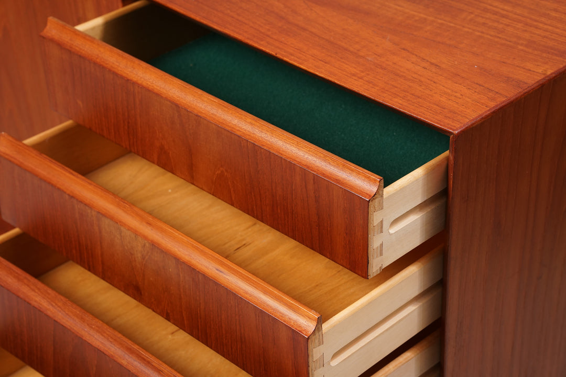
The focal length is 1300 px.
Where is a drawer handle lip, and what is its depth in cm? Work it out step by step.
Position in the image: (216, 110)
Edge pixels: (46, 25), (377, 189)
Size in pixels = sqrt((377 - 46)**2 + (189 - 25)**2) = 369 px
Real size ~ 42.0 cm
Depth = focal length * real size / size in pixels = 1300 * 42.0 / 369 = 148.0 cm
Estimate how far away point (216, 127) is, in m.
1.476
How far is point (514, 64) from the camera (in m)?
1.459
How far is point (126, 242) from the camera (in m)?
1.546
